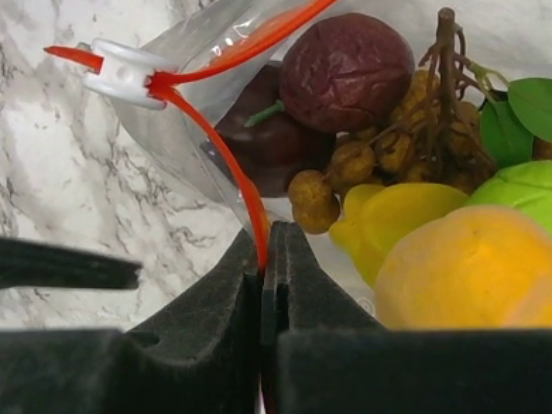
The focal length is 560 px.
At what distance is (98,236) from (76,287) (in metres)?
0.309

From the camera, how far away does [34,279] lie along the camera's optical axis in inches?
4.78

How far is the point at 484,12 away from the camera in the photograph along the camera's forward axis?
34.6cm

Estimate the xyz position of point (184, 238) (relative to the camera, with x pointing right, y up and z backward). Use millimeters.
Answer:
(-65, -22, -404)

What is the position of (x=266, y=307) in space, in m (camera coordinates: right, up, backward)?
(-0.001, -0.016, -0.090)

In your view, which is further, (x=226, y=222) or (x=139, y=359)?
(x=226, y=222)

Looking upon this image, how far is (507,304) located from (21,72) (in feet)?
1.384

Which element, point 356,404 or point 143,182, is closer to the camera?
point 356,404

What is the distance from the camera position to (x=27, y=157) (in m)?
0.443

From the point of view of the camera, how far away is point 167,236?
40.8 cm

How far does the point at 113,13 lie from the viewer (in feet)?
1.390

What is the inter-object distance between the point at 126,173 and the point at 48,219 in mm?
75

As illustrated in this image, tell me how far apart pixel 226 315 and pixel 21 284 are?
59mm

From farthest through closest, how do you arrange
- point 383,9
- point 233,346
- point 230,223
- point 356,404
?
point 230,223 > point 383,9 > point 233,346 > point 356,404

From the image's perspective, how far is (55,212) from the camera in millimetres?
435

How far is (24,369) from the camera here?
0.034 metres

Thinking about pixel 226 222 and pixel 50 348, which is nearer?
pixel 50 348

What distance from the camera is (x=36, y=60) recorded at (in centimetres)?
44.3

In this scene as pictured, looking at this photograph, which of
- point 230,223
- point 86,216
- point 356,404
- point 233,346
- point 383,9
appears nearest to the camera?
point 356,404

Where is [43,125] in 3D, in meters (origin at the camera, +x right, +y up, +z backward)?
(-0.184, 0.065, -0.440)

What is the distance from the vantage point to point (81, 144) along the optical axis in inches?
16.92

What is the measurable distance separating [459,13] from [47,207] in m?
0.335
